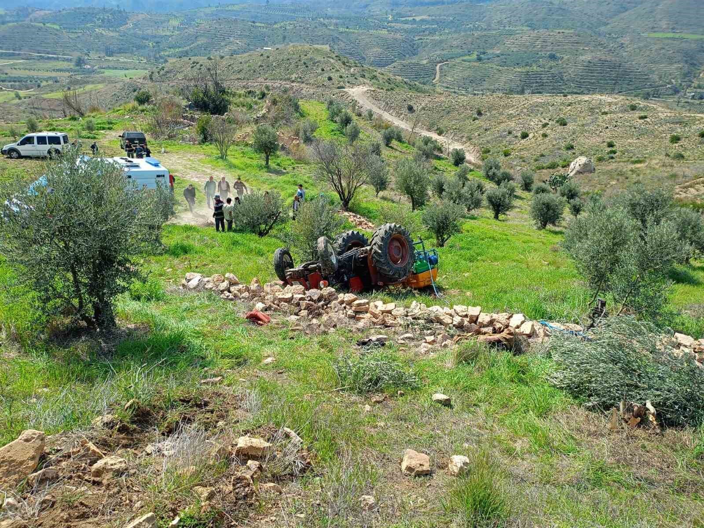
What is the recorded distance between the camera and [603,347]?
5766 mm

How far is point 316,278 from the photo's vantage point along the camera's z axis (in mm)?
10266

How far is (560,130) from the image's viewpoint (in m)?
57.1

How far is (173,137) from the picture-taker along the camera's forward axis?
32844 mm

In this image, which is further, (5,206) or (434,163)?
(434,163)

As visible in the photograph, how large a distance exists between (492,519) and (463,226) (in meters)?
19.8

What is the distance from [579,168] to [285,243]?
40.2 meters

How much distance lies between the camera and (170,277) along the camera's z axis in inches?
409

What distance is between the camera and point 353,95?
6706 cm

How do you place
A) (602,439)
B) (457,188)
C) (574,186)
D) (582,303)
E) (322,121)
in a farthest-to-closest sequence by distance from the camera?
1. (322,121)
2. (574,186)
3. (457,188)
4. (582,303)
5. (602,439)

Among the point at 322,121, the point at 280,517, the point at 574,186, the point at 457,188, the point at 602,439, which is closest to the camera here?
the point at 280,517

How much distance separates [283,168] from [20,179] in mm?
23239

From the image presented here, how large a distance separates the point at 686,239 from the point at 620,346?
1606cm

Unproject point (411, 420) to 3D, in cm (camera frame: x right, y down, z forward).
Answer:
(64, 169, 486)

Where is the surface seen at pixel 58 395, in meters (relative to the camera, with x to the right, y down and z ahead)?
(-2.93, 1.31, 4.50)

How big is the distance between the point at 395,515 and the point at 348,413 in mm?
1415

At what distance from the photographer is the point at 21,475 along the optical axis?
129 inches

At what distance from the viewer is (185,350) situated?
6051mm

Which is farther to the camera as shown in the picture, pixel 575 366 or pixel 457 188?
pixel 457 188

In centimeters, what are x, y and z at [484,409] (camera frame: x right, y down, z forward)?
(154, 170, 526)

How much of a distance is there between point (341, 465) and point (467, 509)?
3.58 ft

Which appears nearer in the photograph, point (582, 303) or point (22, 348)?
point (22, 348)

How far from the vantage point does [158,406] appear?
4426mm
